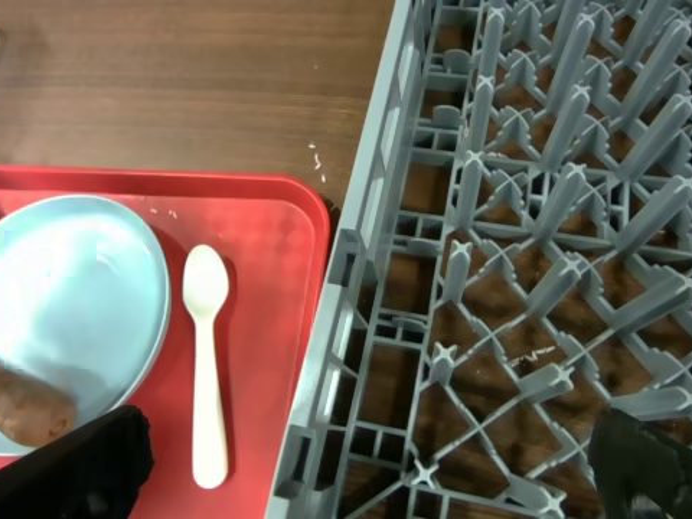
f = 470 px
Q1. To bring the plate at (51, 300) to the middle of the view, should the image content be dragged right or left?
A1. Right.

Q2. If the next step is backing off from the handle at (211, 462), which way, right or left in the camera image, should the gripper head?
A2. Right.

Q3. Looking through the wrist camera, on which side of the gripper would you not find the handle: right or left?
A3. Right.

